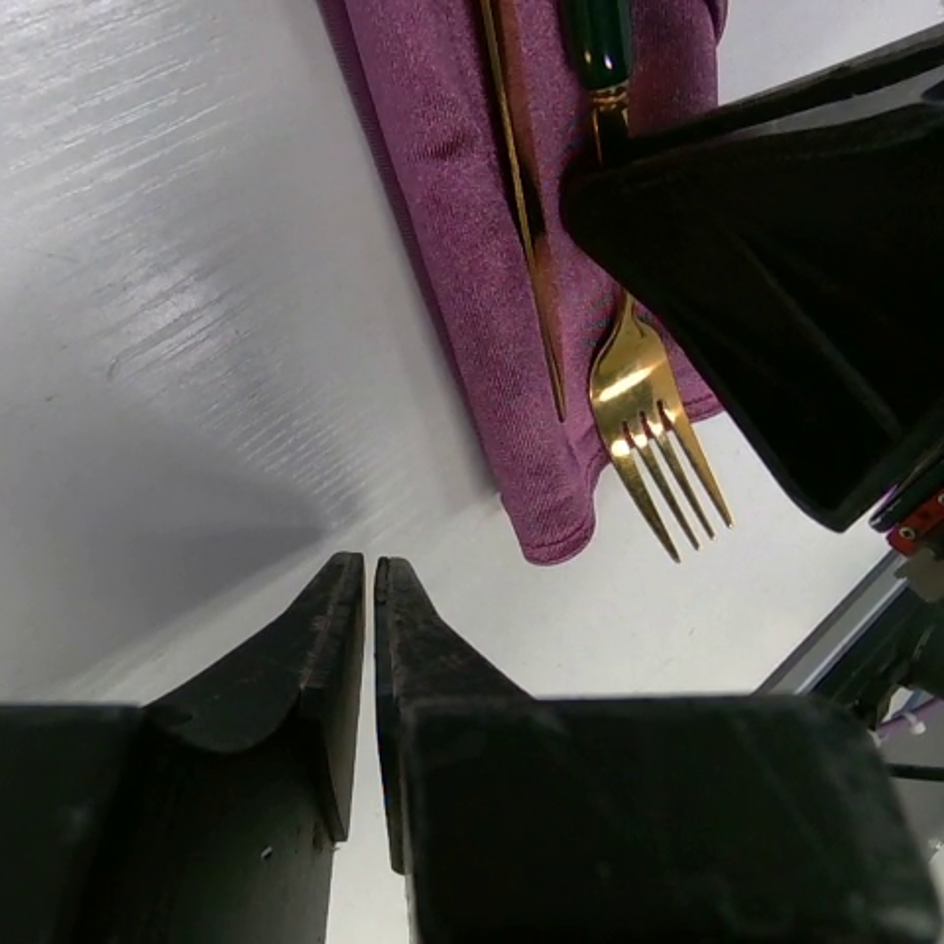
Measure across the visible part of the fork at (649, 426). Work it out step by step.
Real span ≈ 2.2 cm
Edge pixels: (604, 445), (684, 413)
Span in pixels = √((684 − 604)² + (445 − 413)²) = 86 px
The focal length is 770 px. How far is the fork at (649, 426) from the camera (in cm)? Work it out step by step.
Depth = focal length × real span ÷ span in pixels = 770 × 2.2 ÷ 86 = 19.7 cm
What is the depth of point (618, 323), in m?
0.176
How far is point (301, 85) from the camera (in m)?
0.121
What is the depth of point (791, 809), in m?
0.030
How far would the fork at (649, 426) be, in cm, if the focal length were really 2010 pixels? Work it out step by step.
Depth = focal length × real span ÷ span in pixels = 2010 × 2.2 ÷ 86 = 51.4 cm
